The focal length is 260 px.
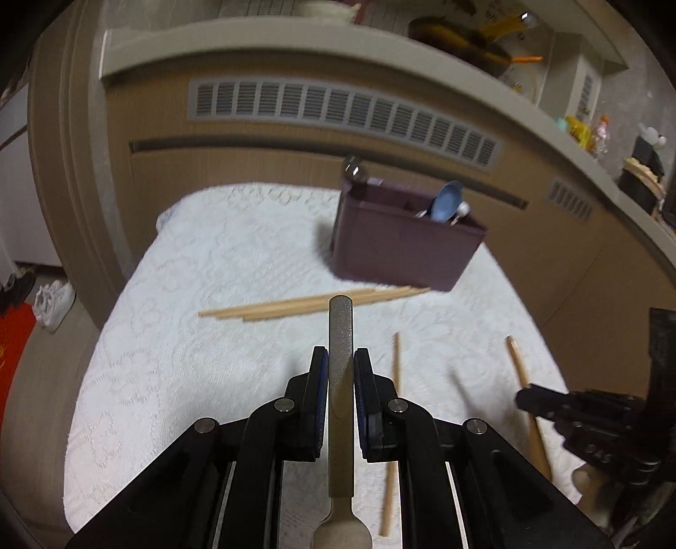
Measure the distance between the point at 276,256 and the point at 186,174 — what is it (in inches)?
11.21

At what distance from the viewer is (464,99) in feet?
1.112

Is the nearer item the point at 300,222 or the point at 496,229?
the point at 300,222

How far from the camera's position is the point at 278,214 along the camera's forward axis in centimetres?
40.8

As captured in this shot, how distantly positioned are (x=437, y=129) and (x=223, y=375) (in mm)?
490

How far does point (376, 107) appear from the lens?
358 mm

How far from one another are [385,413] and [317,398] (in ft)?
0.077

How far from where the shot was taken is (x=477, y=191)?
1.572 ft

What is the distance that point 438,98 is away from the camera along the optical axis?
1.121ft

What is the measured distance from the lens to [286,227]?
0.384 meters

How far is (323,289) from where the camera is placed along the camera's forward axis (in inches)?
12.08

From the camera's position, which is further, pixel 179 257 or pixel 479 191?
pixel 479 191

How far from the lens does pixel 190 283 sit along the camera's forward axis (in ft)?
0.886

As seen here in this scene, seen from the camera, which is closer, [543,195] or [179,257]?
[179,257]

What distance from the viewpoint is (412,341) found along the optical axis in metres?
0.276

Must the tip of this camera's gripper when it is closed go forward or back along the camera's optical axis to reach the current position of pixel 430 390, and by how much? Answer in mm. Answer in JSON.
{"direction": "forward", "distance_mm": 104}

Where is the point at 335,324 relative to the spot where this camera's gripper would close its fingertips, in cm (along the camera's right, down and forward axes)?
(-0.1, -1.5, 0.2)

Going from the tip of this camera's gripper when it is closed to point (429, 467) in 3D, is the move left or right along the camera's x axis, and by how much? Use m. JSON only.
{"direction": "right", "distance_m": 0.022}

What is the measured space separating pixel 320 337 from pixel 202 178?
38.5 cm

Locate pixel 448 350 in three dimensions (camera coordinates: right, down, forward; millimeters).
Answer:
(127, 76, 275)

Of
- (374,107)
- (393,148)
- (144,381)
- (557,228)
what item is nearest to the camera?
(144,381)

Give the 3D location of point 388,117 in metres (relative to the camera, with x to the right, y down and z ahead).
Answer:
(0.086, -0.286, 0.370)

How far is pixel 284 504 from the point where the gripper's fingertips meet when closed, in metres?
0.133

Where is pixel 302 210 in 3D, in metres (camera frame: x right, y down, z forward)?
(-0.061, -0.126, 0.424)

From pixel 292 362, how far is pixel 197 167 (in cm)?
40.3

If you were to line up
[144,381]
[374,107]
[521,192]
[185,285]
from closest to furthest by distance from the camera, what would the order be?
[144,381] < [185,285] < [374,107] < [521,192]

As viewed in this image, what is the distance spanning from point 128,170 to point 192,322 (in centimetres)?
41.8
